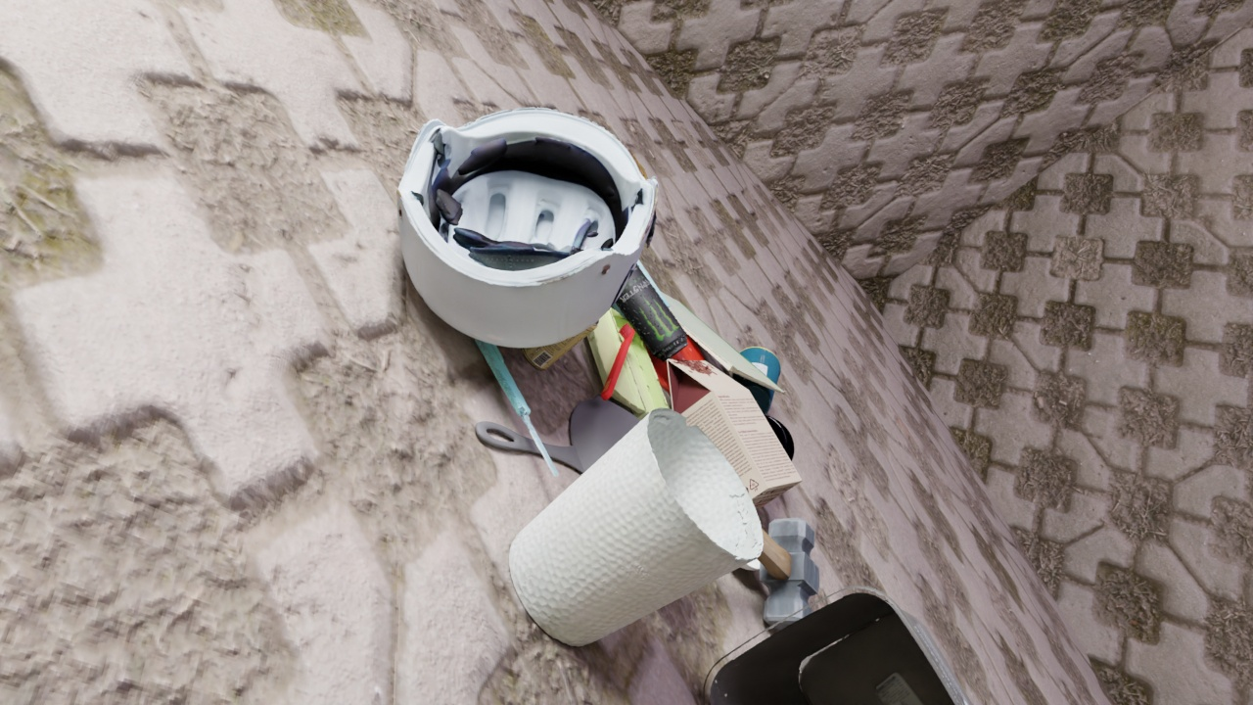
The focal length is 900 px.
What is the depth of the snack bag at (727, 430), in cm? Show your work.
Endpoints: (670, 360), (784, 492)
Actual size ≈ 22.3 cm
Size in pixels = √((784 − 670)² + (492 − 360)²) = 174 px
Depth = focal length × actual size / size in pixels = 900 × 22.3 / 174 = 115.3 cm
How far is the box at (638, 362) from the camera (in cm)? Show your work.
Endpoints: (603, 314), (646, 413)
Actual size ≈ 13.2 cm
Size in pixels = √((646 − 603)² + (413 − 314)²) = 108 px
Depth = focal length × actual size / size in pixels = 900 × 13.2 / 108 = 110.0 cm
